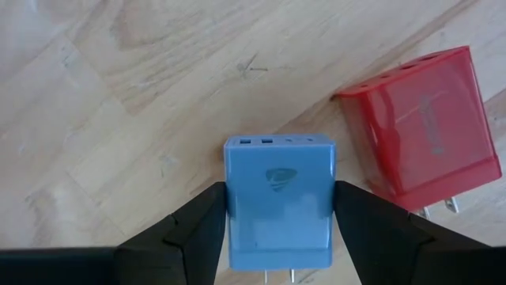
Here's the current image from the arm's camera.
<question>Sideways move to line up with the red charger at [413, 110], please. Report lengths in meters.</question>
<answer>From here, 0.049 meters to the right.</answer>
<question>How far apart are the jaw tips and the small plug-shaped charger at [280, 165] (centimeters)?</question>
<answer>About 1.6 centimeters straight-line.</answer>
